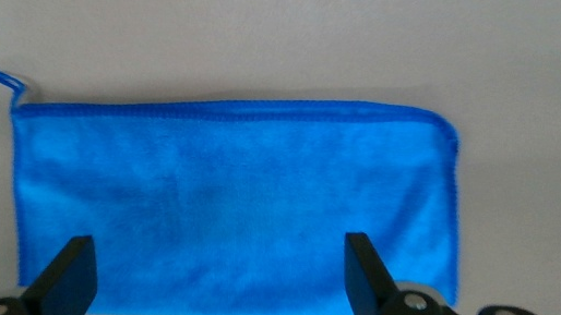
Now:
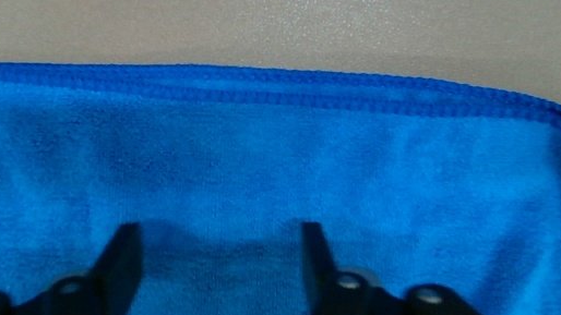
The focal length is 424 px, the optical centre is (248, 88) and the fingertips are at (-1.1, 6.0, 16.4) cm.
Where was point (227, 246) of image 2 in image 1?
[254, 199]
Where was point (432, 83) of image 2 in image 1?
[366, 103]
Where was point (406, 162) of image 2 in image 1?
[352, 149]
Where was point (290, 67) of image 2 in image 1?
[285, 98]
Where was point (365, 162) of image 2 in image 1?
[329, 150]
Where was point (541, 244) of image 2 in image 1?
[429, 190]
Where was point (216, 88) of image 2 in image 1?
[243, 113]
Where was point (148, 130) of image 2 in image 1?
[207, 138]
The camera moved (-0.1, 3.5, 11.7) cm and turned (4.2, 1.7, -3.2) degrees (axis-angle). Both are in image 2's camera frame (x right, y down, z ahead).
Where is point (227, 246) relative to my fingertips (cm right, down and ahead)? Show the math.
In image 1: (254, 199)
Lens distortion: small, but there's too little parallax to triangulate reliably
Depth ≈ 15.2 cm
Right of the camera = (x − centre x) × depth ÷ focal length = (227 − 248) × 15.2 ÷ 424 = -0.8 cm
Down from the camera = (y − centre y) × depth ÷ focal length = (246 − 88) × 15.2 ÷ 424 = 5.7 cm
Offset = (right, down, depth) − fingertips = (-0.8, 5.7, 15.2) − (-1.1, 6.0, 16.4) = (0.3, -0.3, -1.2) cm
Between the fingers? yes
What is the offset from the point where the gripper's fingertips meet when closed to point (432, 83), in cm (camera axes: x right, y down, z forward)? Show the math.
In image 1: (366, 103)
Lens distortion: small
Without the rotation = (366, 103) rotated by (-4.2, -1.7, 3.2) degrees = (351, 140)
Shift in x = 351 − 432 = -81 px
Pixels from centre = 351 − 248 = 103 px
Depth = (focal length × move right − pixels from centre × move ahead) ÷ shift = (424 × (-0.1) − 103 × 11.7) ÷ (-81) = (-42.4 − 1205.1) ÷ (-81) = -1247.5 ÷ (-81) = 15.4 cm
Right of the camera = (x − centre x) × depth ÷ focal length = (432 − 248) × 15.4 ÷ 424 = 6.7 cm
Down from the camera = (y − centre y) × depth ÷ focal length = (83 − 88) × 15.4 ÷ 424 = -0.2 cm
Offset = (right, down, depth) − fingertips = (6.7, -0.2, 15.4) − (-1.1, 6.0, 16.4) = (7.8, -6.2, -1.0) cm
Between the fingers? no
